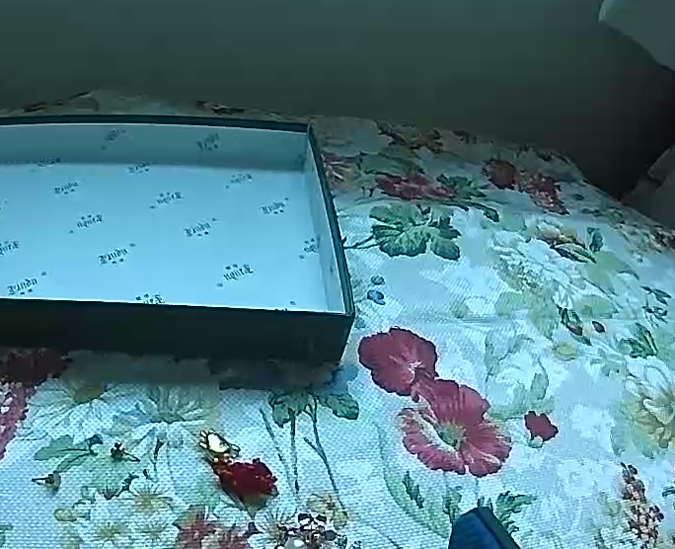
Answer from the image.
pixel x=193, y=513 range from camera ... 9.5 inches
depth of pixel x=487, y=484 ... 11.2 inches
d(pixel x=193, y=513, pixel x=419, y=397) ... 5.4 inches
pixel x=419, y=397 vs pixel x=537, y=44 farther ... Pixel x=537, y=44
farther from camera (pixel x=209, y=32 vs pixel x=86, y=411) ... Pixel x=209, y=32
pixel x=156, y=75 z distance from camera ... 23.1 inches
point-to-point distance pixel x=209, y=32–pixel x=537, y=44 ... 14.8 inches
